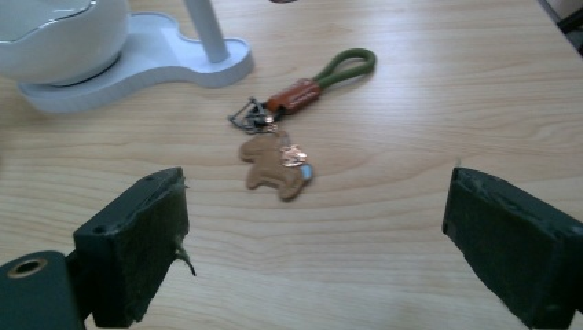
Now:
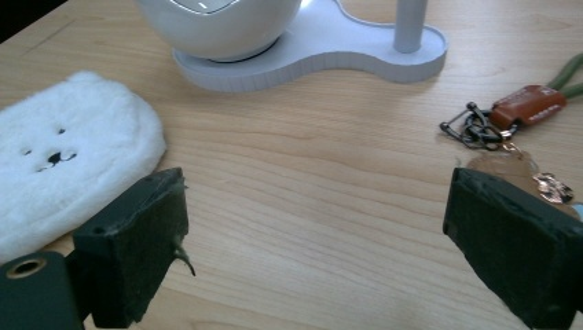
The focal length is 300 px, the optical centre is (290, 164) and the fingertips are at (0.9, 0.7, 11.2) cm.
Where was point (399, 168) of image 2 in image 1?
[191, 158]
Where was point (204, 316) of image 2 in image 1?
out of view
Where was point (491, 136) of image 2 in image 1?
[262, 122]
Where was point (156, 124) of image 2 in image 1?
out of view
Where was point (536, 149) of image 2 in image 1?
[297, 128]
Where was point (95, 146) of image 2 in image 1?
out of view
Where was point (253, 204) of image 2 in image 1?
[61, 206]
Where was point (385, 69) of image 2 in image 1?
[199, 78]
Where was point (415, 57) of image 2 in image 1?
[222, 65]
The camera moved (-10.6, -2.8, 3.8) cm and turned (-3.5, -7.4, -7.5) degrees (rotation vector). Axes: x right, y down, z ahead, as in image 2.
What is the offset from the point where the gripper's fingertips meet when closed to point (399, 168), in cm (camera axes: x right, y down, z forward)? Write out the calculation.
Match in image 1: (191, 158)
Lens distortion: small
With the camera's turn undone = (191, 158) rotated by (3.5, 7.4, 7.5) degrees = (235, 130)
Parallax in x = 235 - 399 = -164 px
Pixels from centre = 235 - 290 = -55 px
Depth = (focal length · move right - pixels from centre · move ahead) / parallax = (300 · (-10.6) - (-55) · 3.8) / (-164) = (-3180 - (-209)) / (-164) = -2971 / (-164) = 18.1 cm
Right of the camera = (x - centre x) · depth / focal length = (399 - 290) · 18.1 / 300 = 6.6 cm
Down from the camera = (y - centre y) · depth / focal length = (168 - 164) · 18.1 / 300 = 0.2 cm
From the fingertips = (right, down, depth) - fingertips = (6.6, 0.2, 18.1) - (0.9, 0.7, 11.2) = (5.7, -0.5, 6.9) cm
Would the fingertips close on that exact spot? no
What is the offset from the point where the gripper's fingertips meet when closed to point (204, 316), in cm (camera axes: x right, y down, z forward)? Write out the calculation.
Match in image 1: out of view, so can't triangulate
Depth by eye ≈ 14.4 cm
Right of the camera = (x - centre x) · depth / focal length = (204 - 290) · 14.4 / 300 = -4.1 cm
Down from the camera = (y - centre y) · depth / focal length = (316 - 164) · 14.4 / 300 = 7.3 cm
From the fingertips = (right, down, depth) - fingertips = (-4.1, 7.3, 14.4) - (0.9, 0.7, 11.2) = (-5.0, 6.6, 3.2) cm
Would the fingertips close on that exact spot? no
